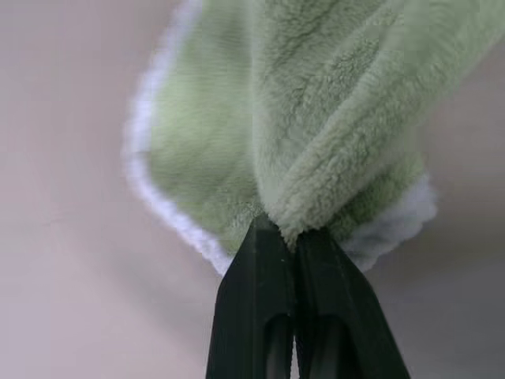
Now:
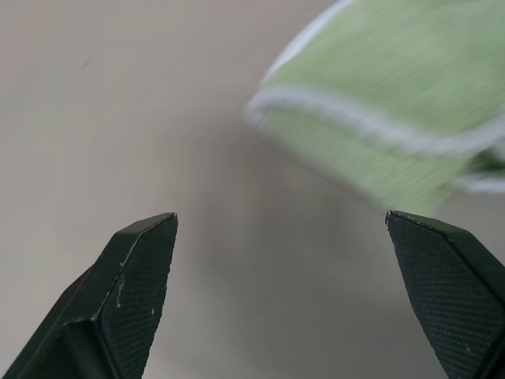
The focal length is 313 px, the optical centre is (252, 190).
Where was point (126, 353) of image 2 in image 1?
on the gripper
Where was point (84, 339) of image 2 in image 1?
on the gripper
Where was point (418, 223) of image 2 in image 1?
on the gripper
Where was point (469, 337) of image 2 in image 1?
on the gripper
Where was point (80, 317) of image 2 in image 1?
on the gripper
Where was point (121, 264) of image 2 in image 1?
on the gripper
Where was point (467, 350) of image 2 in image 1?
on the gripper
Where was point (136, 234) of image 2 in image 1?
on the gripper
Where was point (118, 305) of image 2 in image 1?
on the gripper
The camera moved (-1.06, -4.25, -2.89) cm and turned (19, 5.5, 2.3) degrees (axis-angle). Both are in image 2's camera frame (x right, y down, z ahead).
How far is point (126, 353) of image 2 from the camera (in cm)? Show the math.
Match in image 1: it moves with the camera, so can't triangulate
Depth by eye ≈ 6.4 cm
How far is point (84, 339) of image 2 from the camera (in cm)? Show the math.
Match in image 1: it moves with the camera, so can't triangulate
Depth by eye ≈ 5.7 cm
